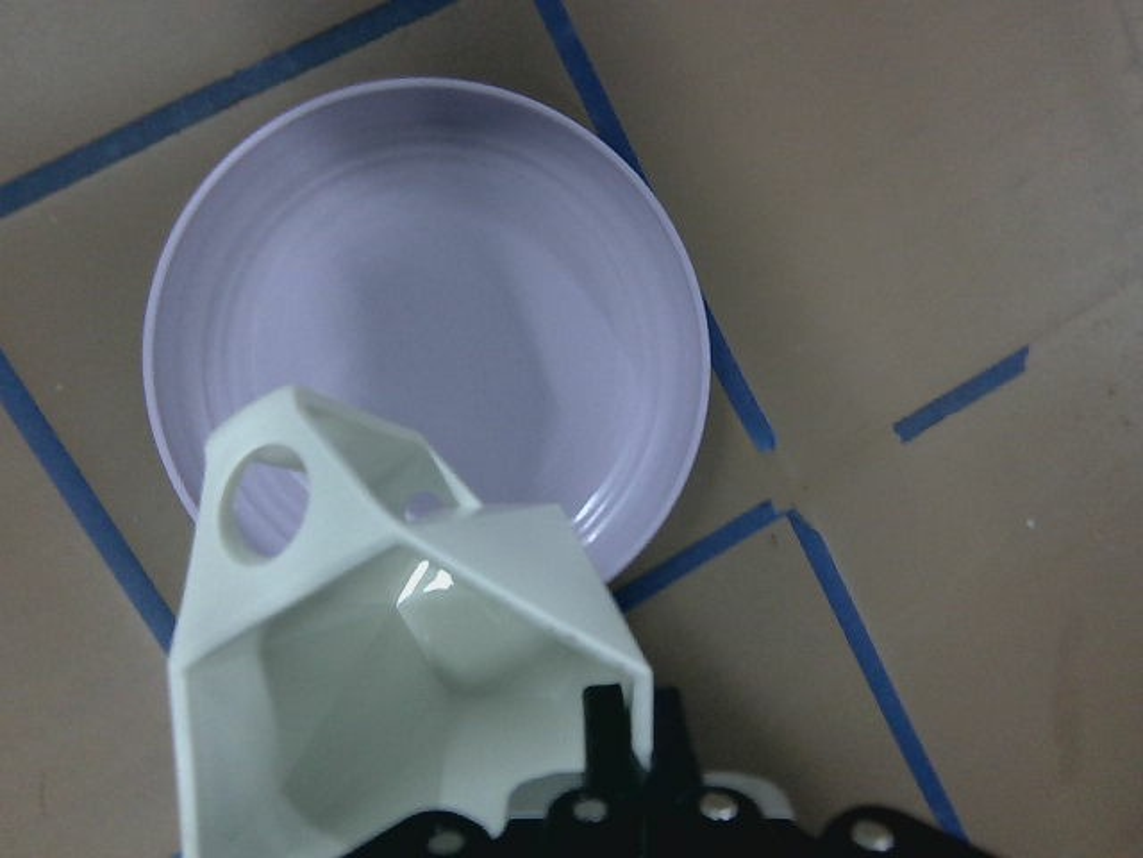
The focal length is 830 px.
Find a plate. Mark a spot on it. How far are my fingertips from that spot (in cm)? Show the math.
Where the fingertips would meet: pixel (640, 728), depth ≈ 16.0 cm
Plate: pixel (425, 251), depth ≈ 31.4 cm
Ahead = object depth − fingertip depth = 31.4 − 16.0 = 15.4 cm
Right of the fingertips ≈ -7.0 cm
Down from the fingertips ≈ -12.5 cm
Distance = √(ahead² + right² + down²) = √(15.4² + (-7.0)² + (-12.5)²) = 21.0 cm
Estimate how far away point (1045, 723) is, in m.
0.392
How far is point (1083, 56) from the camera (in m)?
0.367
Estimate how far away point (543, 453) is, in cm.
32.8
